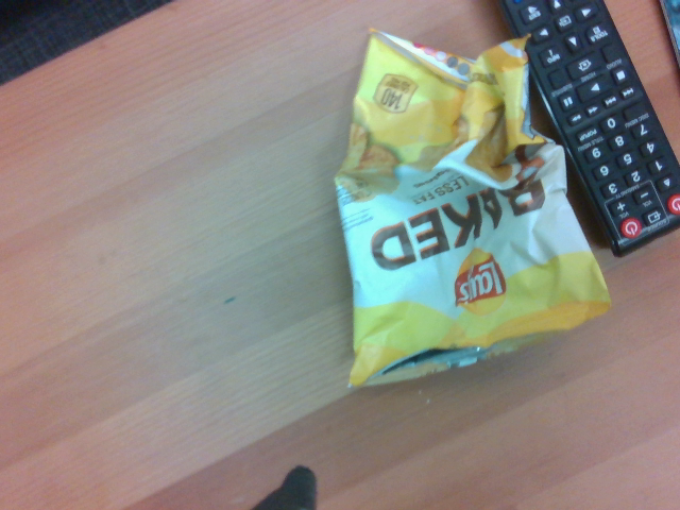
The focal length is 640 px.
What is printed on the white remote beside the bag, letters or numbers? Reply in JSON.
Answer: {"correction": "The remote beside the bag is black, not white.", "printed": "both letters and numbers"}
I'd like the distance from the camera to the long black plastic remote at <606, 117>. Use centimeters. No need to be exact. Don't use digits.
Answer: twenty-nine centimetres
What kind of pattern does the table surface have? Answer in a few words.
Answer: Light wood grain in strips
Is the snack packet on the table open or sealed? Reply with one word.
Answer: Open
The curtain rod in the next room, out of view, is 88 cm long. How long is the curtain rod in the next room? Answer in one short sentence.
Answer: The curtain rod is 88 cm long.
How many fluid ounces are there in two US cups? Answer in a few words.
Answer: 16 US fluid ounces
